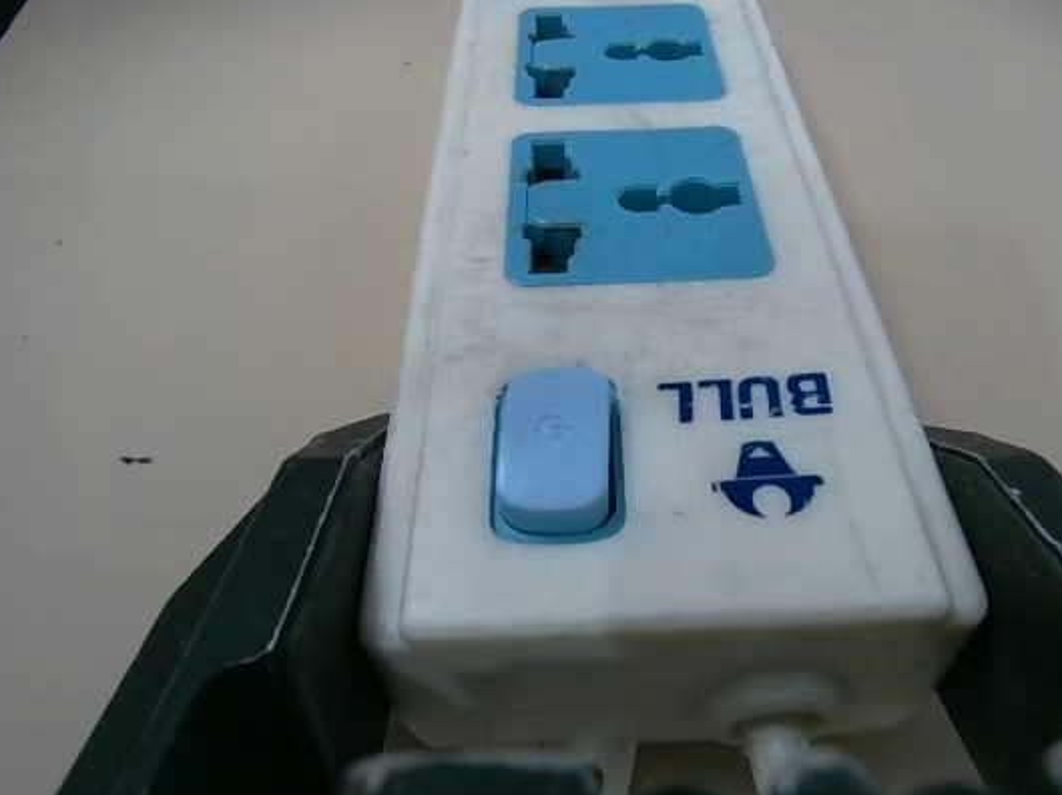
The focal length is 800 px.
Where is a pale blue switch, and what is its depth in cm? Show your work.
Position in the image: (555, 462)
Endpoints: (496, 452), (611, 452)
Apparent size = 611 - 496 = 115 px
True size ≈ 1.0 cm
Distance = focal length × true size / apparent size = 800 × 1.0 / 115 = 7.0 cm
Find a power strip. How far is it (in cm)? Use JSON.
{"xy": [665, 516], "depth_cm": 7.1}
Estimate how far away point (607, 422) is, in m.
0.075
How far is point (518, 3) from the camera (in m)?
0.139
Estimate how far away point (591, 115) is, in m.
0.115
